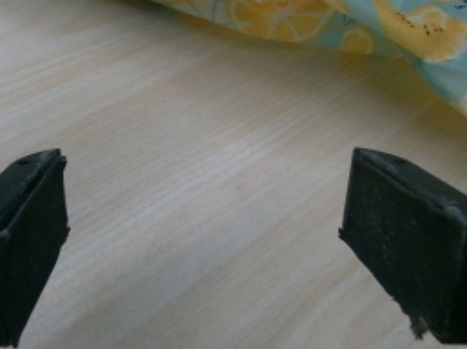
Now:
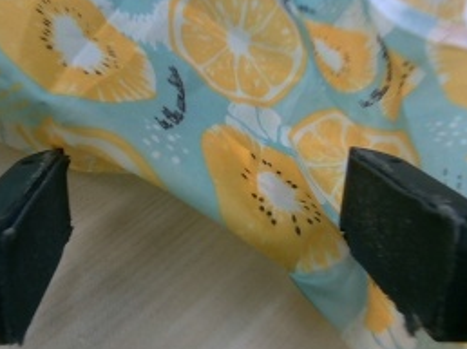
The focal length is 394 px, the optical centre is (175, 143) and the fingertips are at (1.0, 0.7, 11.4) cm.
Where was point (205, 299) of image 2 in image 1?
[347, 120]
